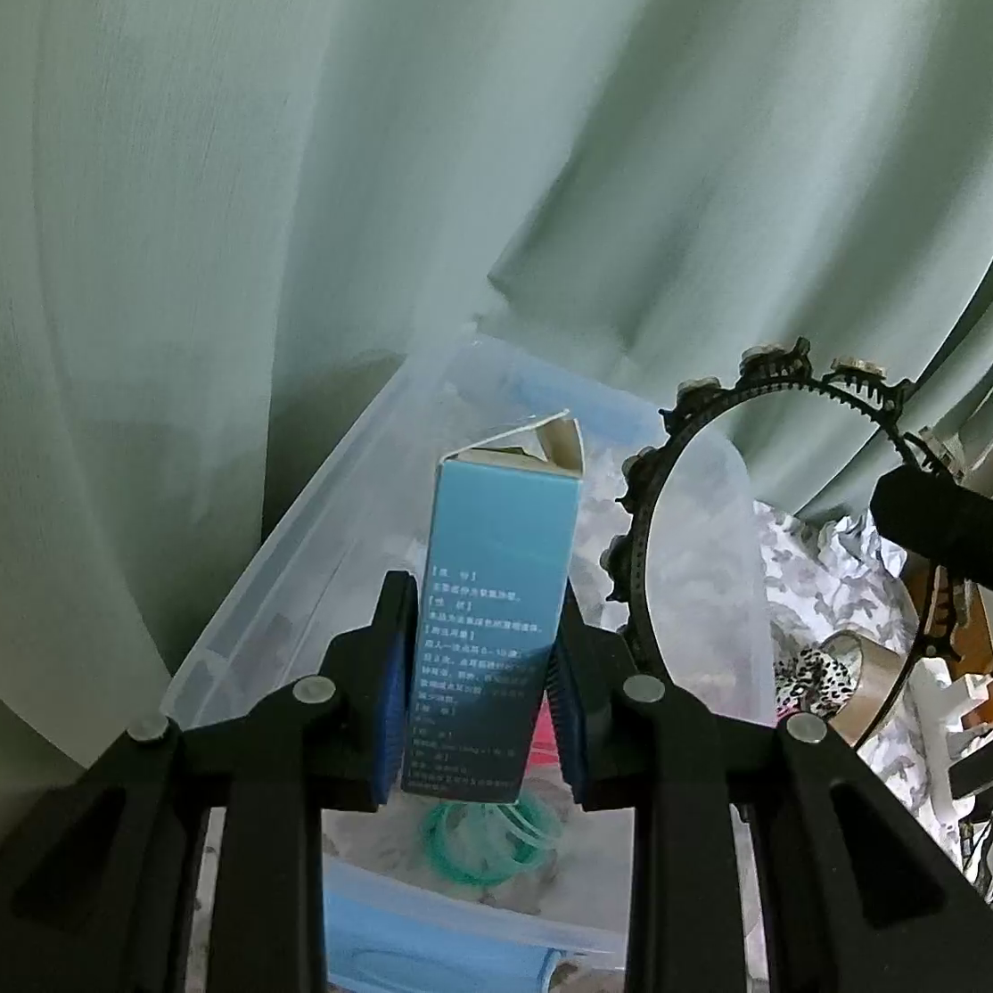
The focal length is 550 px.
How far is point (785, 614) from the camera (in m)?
0.435
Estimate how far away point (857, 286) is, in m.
0.371
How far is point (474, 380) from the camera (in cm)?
34.5
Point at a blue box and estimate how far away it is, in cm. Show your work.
Location: (504, 504)
Opposite edges: (422, 594), (559, 611)
Size in the image = √((559 - 422)² + (611 - 594)²) = 138 px
True size ≈ 2.4 cm
Distance from the camera = focal length · true size / size in the image = 550 · 2.4 / 138 = 9.6 cm
